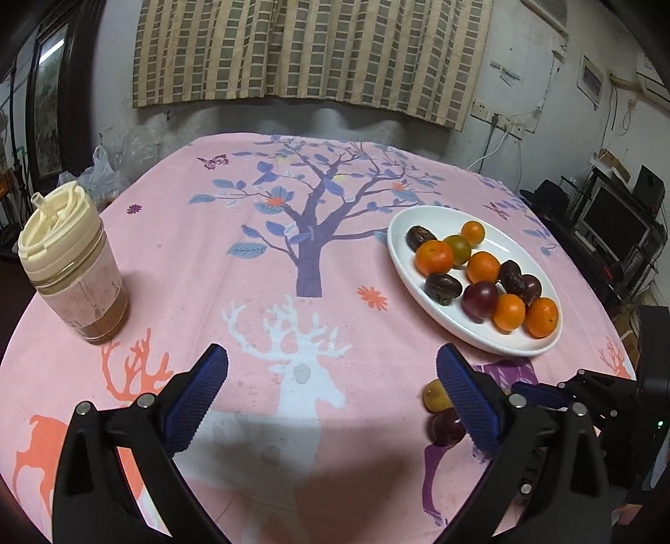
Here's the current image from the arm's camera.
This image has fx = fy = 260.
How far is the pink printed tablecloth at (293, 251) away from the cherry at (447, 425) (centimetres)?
Somewhere around 22.2 centimetres.
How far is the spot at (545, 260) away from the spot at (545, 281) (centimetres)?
Somewhere around 12.7 centimetres.
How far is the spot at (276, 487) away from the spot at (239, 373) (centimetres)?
Somewhere around 8.7 centimetres.
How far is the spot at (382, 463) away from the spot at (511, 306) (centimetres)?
Somewhere around 19.1 centimetres.
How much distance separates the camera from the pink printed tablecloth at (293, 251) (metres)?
About 0.277 metres.
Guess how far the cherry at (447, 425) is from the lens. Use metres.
0.140 metres.
